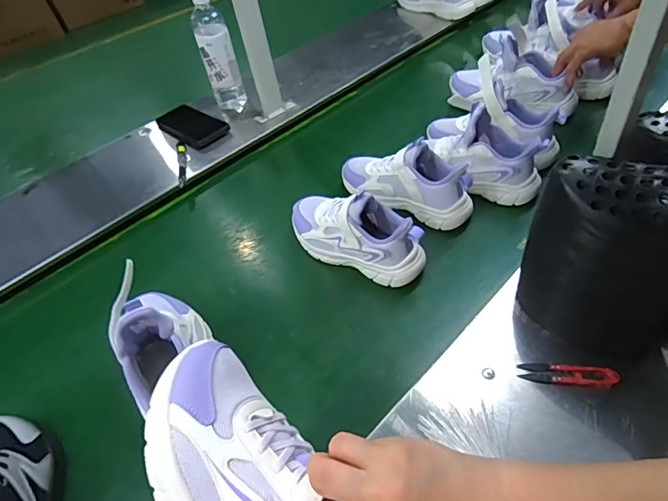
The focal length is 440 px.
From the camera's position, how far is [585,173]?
414 mm

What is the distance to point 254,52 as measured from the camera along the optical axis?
2.795 ft

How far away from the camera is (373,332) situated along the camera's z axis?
585mm

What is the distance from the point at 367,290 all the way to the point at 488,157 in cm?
27.6

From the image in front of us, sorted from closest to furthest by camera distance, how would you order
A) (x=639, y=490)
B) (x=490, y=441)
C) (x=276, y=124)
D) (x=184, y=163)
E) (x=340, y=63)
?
(x=639, y=490) → (x=490, y=441) → (x=184, y=163) → (x=276, y=124) → (x=340, y=63)

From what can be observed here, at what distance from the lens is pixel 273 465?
0.32 m

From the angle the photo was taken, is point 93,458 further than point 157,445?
Yes

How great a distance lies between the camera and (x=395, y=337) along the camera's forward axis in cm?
57.8

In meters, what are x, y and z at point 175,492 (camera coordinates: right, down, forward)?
(-0.106, 0.162, 0.310)

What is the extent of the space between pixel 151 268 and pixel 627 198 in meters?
0.65

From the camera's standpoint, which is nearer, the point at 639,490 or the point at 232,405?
the point at 639,490

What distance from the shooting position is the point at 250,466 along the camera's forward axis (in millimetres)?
317

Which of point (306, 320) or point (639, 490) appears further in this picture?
point (306, 320)

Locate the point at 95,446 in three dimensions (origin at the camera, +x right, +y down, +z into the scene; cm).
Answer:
(-27.8, 23.1, 55.3)

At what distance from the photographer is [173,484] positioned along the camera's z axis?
1.023 ft

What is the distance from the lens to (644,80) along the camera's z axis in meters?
0.38

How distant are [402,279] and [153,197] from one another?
1.521 feet

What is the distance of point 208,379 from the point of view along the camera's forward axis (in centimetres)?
34.9

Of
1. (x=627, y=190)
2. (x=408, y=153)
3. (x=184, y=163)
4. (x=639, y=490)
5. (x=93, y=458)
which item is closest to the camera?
(x=639, y=490)

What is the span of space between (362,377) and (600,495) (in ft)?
1.04

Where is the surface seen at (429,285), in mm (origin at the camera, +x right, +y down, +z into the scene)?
(137, 50, 623)

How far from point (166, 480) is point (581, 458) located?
374mm

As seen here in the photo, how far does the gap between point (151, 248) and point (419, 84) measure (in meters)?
0.64
